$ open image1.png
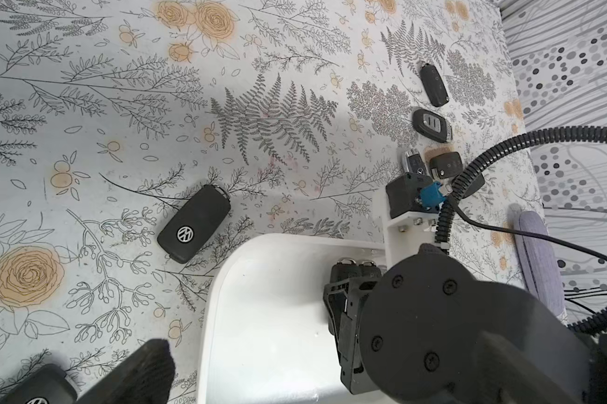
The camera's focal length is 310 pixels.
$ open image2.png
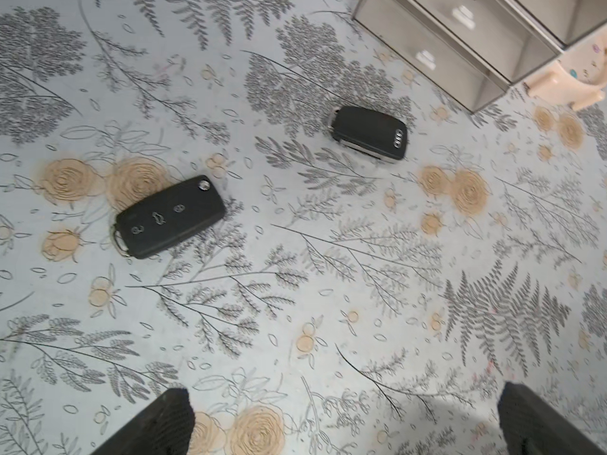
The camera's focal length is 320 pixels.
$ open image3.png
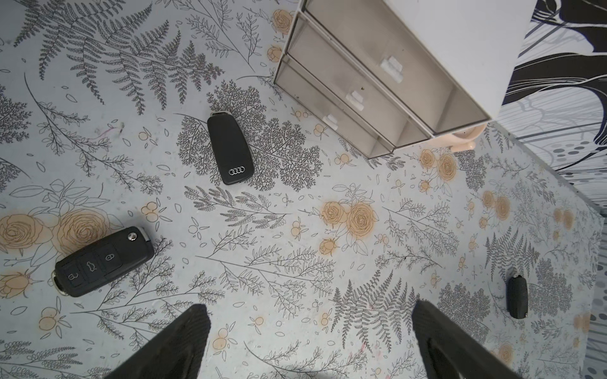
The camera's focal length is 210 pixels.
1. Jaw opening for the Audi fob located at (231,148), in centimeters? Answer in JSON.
{"answer_cm": 3.4}
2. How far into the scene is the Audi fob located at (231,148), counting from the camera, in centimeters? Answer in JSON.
{"answer_cm": 20.9}
